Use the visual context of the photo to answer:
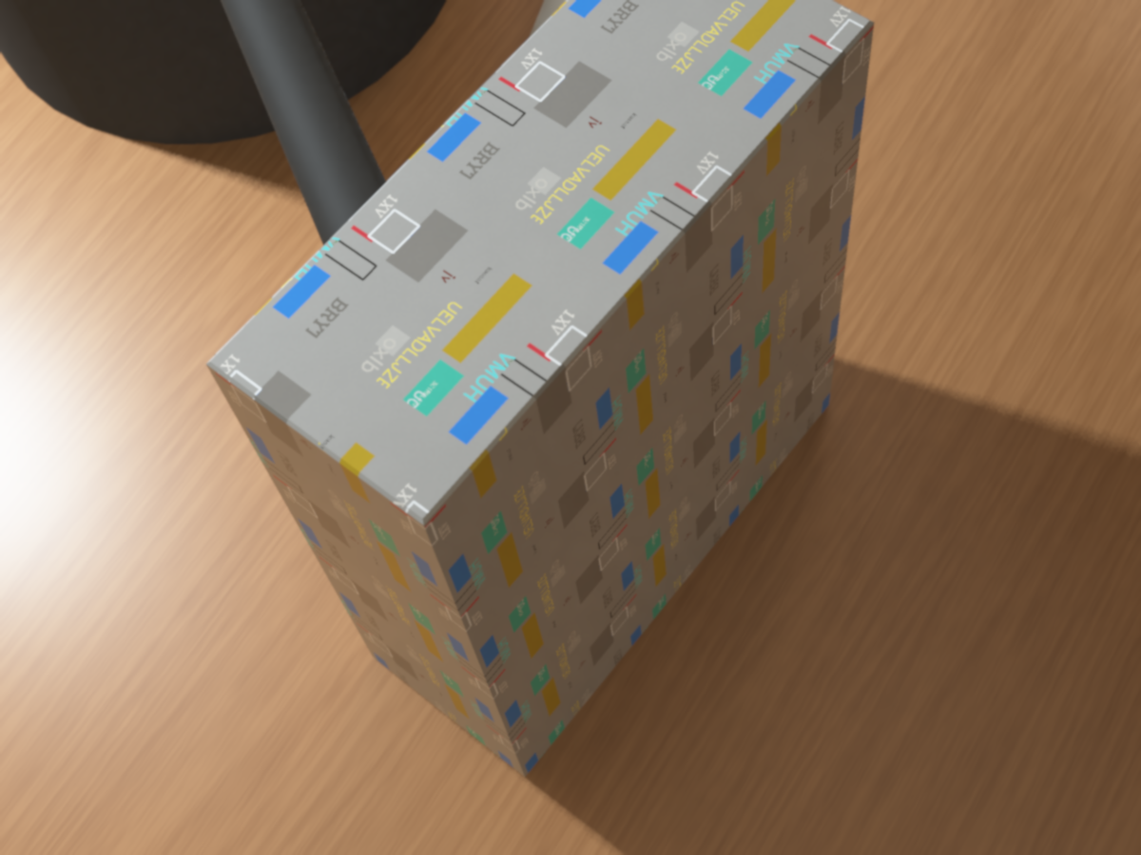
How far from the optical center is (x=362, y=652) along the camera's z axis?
0.517 m

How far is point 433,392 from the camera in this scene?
341mm

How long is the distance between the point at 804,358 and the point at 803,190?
0.094m

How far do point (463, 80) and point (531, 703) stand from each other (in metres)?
0.264

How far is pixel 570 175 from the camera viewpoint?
36.3 centimetres

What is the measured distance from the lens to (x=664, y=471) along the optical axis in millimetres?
437

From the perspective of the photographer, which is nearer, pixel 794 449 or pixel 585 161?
pixel 585 161

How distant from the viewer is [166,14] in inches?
21.64

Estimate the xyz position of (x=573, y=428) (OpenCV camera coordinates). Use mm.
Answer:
(1, 0, 366)

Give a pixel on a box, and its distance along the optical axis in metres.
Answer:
(566,345), 0.343 metres

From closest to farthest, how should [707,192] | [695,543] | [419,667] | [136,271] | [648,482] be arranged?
[707,192]
[648,482]
[419,667]
[695,543]
[136,271]

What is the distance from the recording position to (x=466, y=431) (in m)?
0.336

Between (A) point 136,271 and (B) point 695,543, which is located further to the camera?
(A) point 136,271

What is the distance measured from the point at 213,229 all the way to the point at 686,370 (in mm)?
254

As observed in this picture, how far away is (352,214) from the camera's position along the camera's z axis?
41.8 cm

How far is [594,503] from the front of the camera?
0.405m

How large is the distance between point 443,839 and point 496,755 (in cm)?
2.9

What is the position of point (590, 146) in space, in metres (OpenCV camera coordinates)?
(0.005, -0.062, 0.366)
